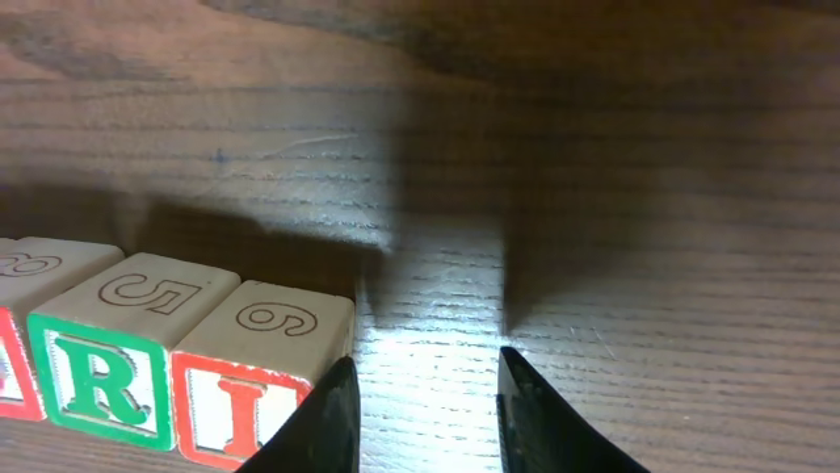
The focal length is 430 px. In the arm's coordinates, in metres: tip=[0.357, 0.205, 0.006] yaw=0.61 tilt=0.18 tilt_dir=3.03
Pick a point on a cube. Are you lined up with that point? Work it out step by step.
Cube: at (106, 330)
Where the gripper would land: (424, 351)
Error right in the image: about -0.060 m
Error up in the image: about 0.017 m
Image right, in the arm's axes = (cos(yaw), sin(yaw)) = (cos(0.61), sin(0.61)) = (0.820, 0.573)
Image up, in the arm's axes = (-sin(yaw), cos(yaw)) = (-0.573, 0.820)
Move = error right * image right + error up * image up = -0.060 * (0.820, 0.573) + 0.017 * (-0.573, 0.820) = (-0.059, -0.020) m
New position = tip + move = (0.357, 0.205) + (-0.059, -0.020) = (0.298, 0.185) m
Length of the move = sqrt((-0.059)^2 + (-0.020)^2) = 0.062 m
Lined up (within 0.02 m)? 0.062 >= 0.02, so no
